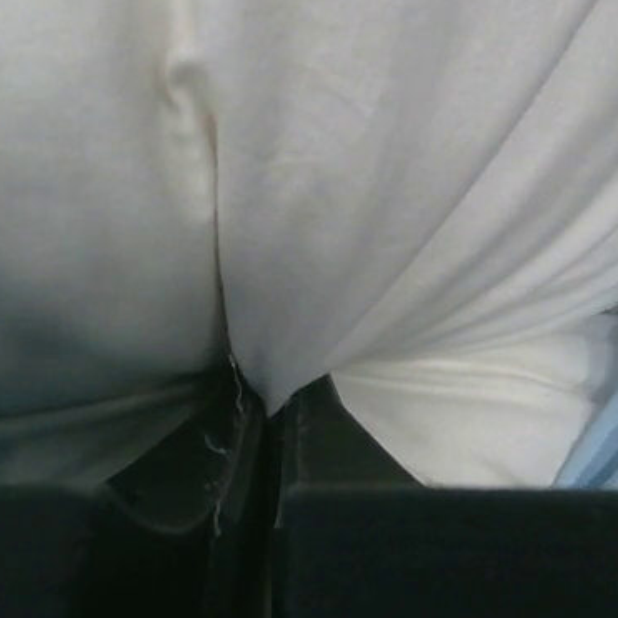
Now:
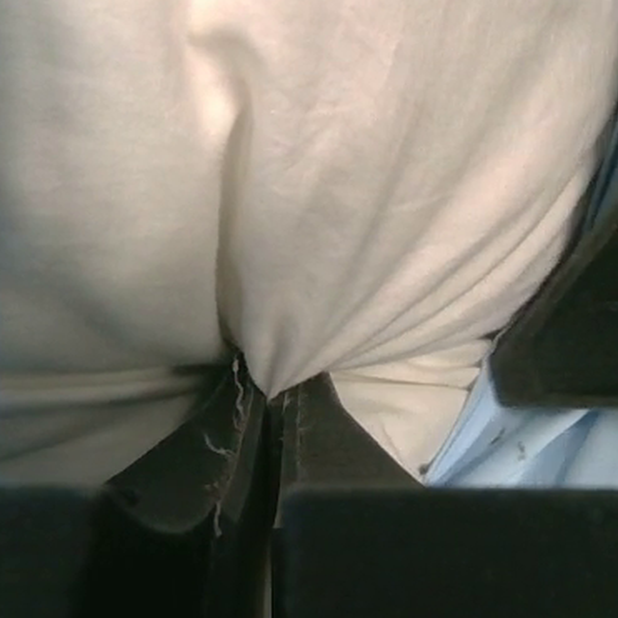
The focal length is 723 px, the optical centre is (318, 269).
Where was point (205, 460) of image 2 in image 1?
on the gripper
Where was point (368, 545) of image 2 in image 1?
on the gripper
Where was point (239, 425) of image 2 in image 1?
on the gripper
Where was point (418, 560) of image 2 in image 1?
on the gripper
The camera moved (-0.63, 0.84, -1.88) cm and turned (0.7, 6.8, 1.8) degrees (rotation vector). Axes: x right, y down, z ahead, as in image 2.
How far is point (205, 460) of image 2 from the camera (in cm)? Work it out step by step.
Same point in image 1: it moves with the camera, so can't triangulate
Estimated depth ≈ 8.6 cm
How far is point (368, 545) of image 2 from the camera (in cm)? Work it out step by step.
Same point in image 1: it moves with the camera, so can't triangulate
Estimated depth ≈ 3.2 cm
